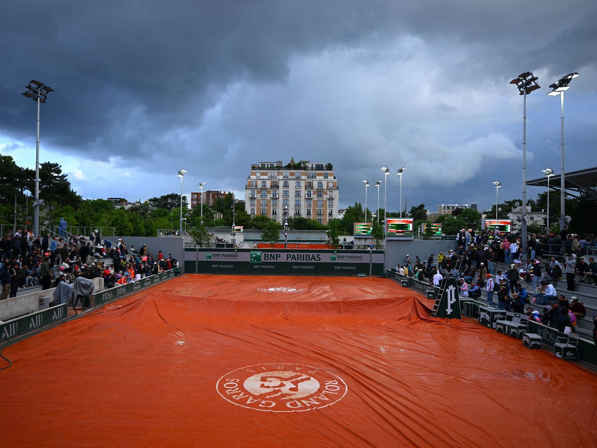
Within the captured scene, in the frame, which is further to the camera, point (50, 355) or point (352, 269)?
point (352, 269)

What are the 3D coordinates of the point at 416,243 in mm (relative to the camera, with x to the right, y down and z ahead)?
(10618, 1780, 34143)

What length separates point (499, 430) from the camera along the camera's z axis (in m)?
7.21

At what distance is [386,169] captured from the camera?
58393 millimetres

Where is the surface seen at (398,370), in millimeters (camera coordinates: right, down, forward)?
(2686, 3936, 10160)

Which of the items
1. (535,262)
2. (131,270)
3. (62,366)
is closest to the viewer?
(62,366)

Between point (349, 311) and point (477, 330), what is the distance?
5.01 m

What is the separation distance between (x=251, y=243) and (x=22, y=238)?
37.9 meters

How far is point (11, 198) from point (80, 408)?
47991 mm

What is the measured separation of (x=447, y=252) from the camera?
34564 mm

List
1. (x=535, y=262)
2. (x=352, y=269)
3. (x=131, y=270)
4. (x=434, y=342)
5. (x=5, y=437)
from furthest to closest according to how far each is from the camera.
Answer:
(x=352, y=269) → (x=131, y=270) → (x=535, y=262) → (x=434, y=342) → (x=5, y=437)

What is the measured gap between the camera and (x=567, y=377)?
9.90m

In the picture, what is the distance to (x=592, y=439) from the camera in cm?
694

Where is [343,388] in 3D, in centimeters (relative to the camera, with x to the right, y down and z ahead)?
(107, 390, 896)

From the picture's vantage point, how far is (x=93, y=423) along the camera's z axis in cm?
714

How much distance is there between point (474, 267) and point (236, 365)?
19663 mm

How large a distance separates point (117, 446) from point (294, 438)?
307cm

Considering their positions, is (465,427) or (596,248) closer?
(465,427)

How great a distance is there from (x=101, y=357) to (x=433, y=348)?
33.6 ft

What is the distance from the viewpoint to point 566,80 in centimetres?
2062

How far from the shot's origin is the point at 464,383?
9.47m

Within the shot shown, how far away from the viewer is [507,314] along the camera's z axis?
1505cm

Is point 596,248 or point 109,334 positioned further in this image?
point 596,248
